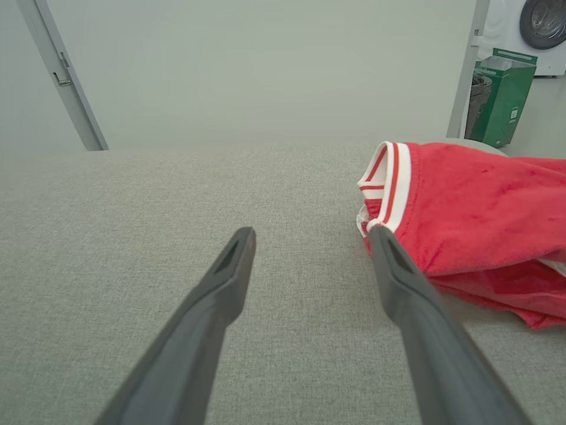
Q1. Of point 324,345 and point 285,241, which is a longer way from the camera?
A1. point 285,241

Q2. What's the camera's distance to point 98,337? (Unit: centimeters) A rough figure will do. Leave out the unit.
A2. 21

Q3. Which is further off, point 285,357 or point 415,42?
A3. point 415,42

